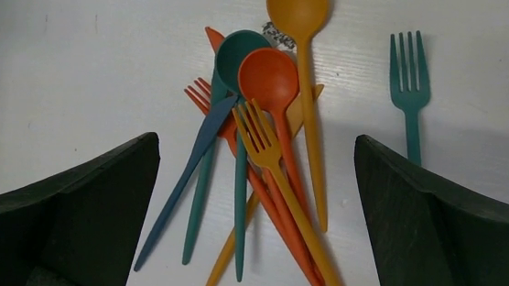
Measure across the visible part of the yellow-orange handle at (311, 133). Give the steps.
Real size: about 12.9 cm
Edges: (301, 43), (323, 231)
Apparent size = sqrt((323 - 301)^2 + (231 - 43)^2) = 189 px
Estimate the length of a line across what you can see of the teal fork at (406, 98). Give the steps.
Real size: about 2.2 cm
Edges: (392, 100), (429, 97)
Apparent size = sqrt((429 - 392)^2 + (100 - 97)^2) = 37 px
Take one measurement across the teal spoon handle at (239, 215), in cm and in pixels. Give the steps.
Real size: about 10.0 cm
Edges: (238, 280), (242, 141)
Apparent size = sqrt((242 - 238)^2 + (280 - 141)^2) = 139 px
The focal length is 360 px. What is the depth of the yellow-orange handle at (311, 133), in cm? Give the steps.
Depth = focal length * real size / apparent size = 360 * 12.9 / 189 = 24.6 cm
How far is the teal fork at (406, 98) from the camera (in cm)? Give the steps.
Depth = focal length * real size / apparent size = 360 * 2.2 / 37 = 21.4 cm
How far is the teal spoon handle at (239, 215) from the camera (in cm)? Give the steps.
Depth = focal length * real size / apparent size = 360 * 10.0 / 139 = 25.9 cm
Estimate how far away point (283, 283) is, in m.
0.259
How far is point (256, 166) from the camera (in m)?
0.262
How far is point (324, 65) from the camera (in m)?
0.242
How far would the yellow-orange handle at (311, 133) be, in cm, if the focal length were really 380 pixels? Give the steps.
Depth = focal length * real size / apparent size = 380 * 12.9 / 189 = 25.9 cm
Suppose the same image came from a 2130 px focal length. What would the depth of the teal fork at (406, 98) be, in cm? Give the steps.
Depth = focal length * real size / apparent size = 2130 * 2.2 / 37 = 126.6 cm
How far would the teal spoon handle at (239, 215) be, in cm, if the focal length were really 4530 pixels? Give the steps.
Depth = focal length * real size / apparent size = 4530 * 10.0 / 139 = 325.9 cm
